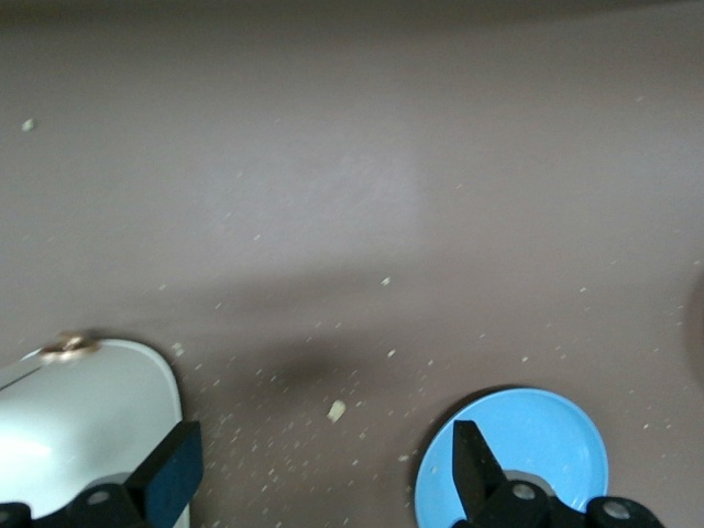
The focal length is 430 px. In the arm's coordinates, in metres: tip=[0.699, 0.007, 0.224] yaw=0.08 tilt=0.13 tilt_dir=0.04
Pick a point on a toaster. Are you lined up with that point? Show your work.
Toaster: pixel (88, 429)
Going straight down, the gripper lands at: (313, 312)
Error right in the image ≈ -0.134 m
Error up in the image ≈ -0.035 m
Image right, in the arm's axes = (cos(yaw), sin(yaw)) = (cos(0.08), sin(0.08)) = (0.997, 0.080)
Image up, in the arm's axes = (-sin(yaw), cos(yaw)) = (-0.080, 0.997)
Move = error right × image right + error up × image up = -0.134 × (0.997, 0.080) + (-0.035) × (-0.080, 0.997) = (-0.131, -0.046) m
Goal = tip + move = (0.699, 0.007) + (-0.131, -0.046) = (0.568, -0.039) m
Distance to move = √((-0.131)² + (-0.046)²) = 0.139 m
Lined up (within 0.02 m)? 0.139 ≥ 0.02, so no
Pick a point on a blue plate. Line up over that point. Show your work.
Blue plate: pixel (550, 435)
Going straight down, the gripper lands at: (313, 312)
Error right in the image ≈ 0.238 m
Error up in the image ≈ -0.137 m
Image right, in the arm's axes = (cos(yaw), sin(yaw)) = (cos(0.08), sin(0.08)) = (0.997, 0.080)
Image up, in the arm's axes = (-sin(yaw), cos(yaw)) = (-0.080, 0.997)
Move = error right × image right + error up × image up = 0.238 × (0.997, 0.080) + (-0.137) × (-0.080, 0.997) = (0.248, -0.118) m
Goal = tip + move = (0.699, 0.007) + (0.248, -0.118) = (0.947, -0.111) m
Distance to move = √(0.248² + (-0.118)²) = 0.275 m
Lined up before the move (within 0.02 m)? 0.275 ≥ 0.02, so no
